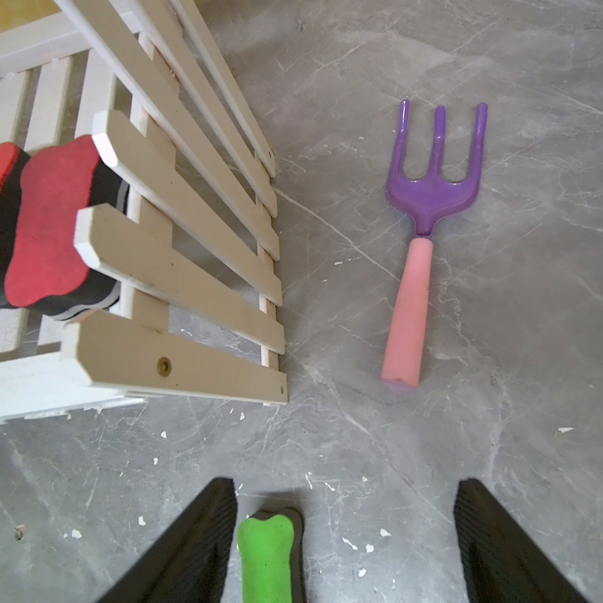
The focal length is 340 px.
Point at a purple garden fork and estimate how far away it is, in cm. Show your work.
Location: (430, 197)
Endpoints: (407, 390), (443, 106)
Span in the image = √((443 - 407)² + (390 - 106)²) = 286 px
True span ≈ 21.2 cm
Depth = focal length × true span / span in the image = 340 × 21.2 / 286 = 25.2 cm
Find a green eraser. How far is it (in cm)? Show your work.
Location: (266, 536)
Endpoints: (241, 558), (290, 558)
Span in the image = 290 - 241 = 49 px
True span ≈ 3.1 cm
Depth = focal length × true span / span in the image = 340 × 3.1 / 49 = 21.5 cm
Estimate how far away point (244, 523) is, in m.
0.215
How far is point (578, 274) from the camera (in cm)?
23.9
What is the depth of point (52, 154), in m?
0.149
